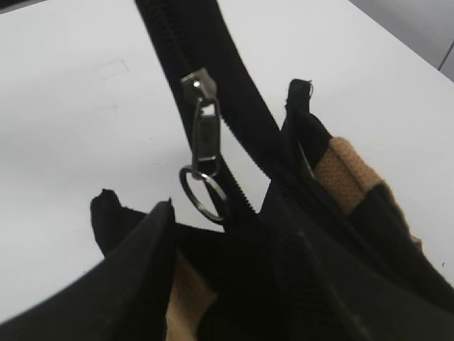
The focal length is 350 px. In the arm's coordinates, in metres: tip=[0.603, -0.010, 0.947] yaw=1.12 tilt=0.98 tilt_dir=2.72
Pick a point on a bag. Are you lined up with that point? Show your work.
Bag: at (327, 266)
Spot straight below the gripper: (234, 311)
Offset right in the image: about 0.024 m
Offset up in the image: about -0.022 m (as if seen from straight overhead; perspective puts the point's pixel above the landing spot)
Image right, in the arm's axes = (cos(yaw), sin(yaw)) = (cos(1.12), sin(1.12)) = (0.436, 0.900)
Image up, in the arm's axes = (-sin(yaw), cos(yaw)) = (-0.900, 0.436)
Move = offset right * image right + offset up * image up = 0.024 * (0.436, 0.900) + (-0.022) * (-0.900, 0.436) = (0.030, 0.012) m
Target = tip + move = (0.603, -0.010) + (0.030, 0.012) = (0.633, 0.002) m
Distance to move = sqrt(0.030^2 + 0.012^2) = 0.032 m
Lined up (within 0.02 m)? 0.032 >= 0.02, so no
